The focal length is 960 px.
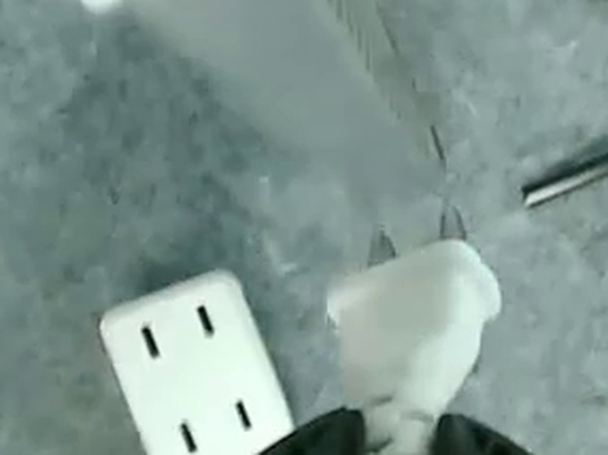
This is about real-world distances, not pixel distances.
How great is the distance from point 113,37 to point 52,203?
41 millimetres

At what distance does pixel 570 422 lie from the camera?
222 millimetres

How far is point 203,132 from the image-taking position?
0.233 m

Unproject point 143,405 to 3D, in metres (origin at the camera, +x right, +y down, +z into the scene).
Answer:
(-0.032, 0.037, 0.204)

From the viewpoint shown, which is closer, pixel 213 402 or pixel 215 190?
pixel 213 402

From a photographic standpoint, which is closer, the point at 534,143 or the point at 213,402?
the point at 213,402

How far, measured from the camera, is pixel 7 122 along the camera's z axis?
232mm

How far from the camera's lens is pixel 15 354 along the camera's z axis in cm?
22.3

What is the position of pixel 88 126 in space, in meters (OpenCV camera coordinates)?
(-0.048, -0.023, 0.232)

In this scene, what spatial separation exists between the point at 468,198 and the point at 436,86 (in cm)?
2.9

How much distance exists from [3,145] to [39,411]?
0.060m

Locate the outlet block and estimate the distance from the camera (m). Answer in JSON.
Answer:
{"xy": [190, 377], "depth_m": 0.205}

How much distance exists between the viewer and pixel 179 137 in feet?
0.763

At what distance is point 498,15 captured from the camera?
24.1 centimetres

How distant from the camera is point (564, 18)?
241 mm

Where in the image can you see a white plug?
(415,322)

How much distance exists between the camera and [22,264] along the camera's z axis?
0.227 meters

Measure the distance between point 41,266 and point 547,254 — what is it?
0.384 ft
